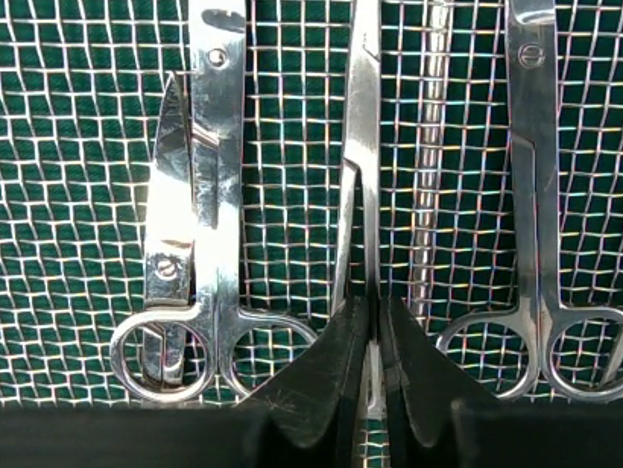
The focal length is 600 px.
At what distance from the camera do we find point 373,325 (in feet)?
0.47

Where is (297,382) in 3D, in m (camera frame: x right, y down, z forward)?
(-0.002, 0.022, 0.090)

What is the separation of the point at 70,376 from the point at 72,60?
0.09 metres

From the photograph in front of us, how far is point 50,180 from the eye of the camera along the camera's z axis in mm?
145

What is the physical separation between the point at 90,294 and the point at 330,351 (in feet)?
0.26

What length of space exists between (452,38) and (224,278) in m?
0.08

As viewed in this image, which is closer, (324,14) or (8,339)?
(324,14)

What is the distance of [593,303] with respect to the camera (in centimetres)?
14.3

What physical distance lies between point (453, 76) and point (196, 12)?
0.05 meters

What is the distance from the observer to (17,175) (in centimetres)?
14.6

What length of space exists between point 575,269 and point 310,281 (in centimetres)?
6.5

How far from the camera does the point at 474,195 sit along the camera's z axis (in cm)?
13.5

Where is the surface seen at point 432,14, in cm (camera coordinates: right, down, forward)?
(2.5, -4.5, 12.0)

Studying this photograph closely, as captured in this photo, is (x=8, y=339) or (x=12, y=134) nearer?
(x=12, y=134)

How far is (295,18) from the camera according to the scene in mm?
123

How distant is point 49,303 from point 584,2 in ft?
0.47

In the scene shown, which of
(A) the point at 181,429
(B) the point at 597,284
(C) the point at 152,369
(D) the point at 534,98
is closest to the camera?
(A) the point at 181,429

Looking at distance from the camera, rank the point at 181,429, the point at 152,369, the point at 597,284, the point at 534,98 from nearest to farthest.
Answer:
the point at 181,429
the point at 534,98
the point at 597,284
the point at 152,369

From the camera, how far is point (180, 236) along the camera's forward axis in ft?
0.47

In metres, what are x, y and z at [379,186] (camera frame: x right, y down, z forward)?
(0.016, -0.011, 0.136)

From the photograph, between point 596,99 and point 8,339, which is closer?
point 596,99

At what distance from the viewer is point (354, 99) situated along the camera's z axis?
0.13m

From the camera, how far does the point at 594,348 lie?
5.88 inches
